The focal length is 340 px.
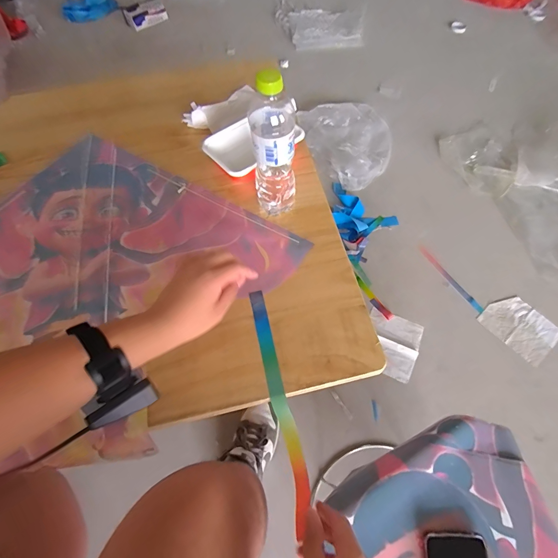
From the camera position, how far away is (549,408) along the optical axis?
0.848 m

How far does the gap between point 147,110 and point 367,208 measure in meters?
0.732

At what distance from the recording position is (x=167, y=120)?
70.8cm

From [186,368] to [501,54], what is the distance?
6.772 feet

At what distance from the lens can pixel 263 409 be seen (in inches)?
33.58

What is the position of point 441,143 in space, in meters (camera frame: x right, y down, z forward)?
(0.630, -0.525, 1.280)

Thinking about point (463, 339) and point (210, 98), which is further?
point (463, 339)

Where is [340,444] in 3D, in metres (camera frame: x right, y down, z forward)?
(0.155, 0.409, 0.844)

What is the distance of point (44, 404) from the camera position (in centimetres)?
32.9

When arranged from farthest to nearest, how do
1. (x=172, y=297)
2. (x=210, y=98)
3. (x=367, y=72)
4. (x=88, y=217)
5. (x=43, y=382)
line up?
(x=367, y=72), (x=210, y=98), (x=88, y=217), (x=172, y=297), (x=43, y=382)

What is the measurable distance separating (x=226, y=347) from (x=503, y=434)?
0.421 m

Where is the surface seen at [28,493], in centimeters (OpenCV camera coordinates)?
(-36.4, 31.3, 52.2)

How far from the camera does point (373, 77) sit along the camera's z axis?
1.504 meters

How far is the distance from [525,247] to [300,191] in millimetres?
894

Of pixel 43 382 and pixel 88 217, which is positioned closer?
pixel 43 382

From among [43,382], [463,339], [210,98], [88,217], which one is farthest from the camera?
[463,339]

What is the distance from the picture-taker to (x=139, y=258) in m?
0.560

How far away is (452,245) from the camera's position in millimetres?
1057

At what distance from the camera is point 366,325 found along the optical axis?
47.4 centimetres

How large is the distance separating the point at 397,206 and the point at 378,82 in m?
0.701

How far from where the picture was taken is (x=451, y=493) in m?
0.461

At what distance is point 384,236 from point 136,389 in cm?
91.8

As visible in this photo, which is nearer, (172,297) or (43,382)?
(43,382)
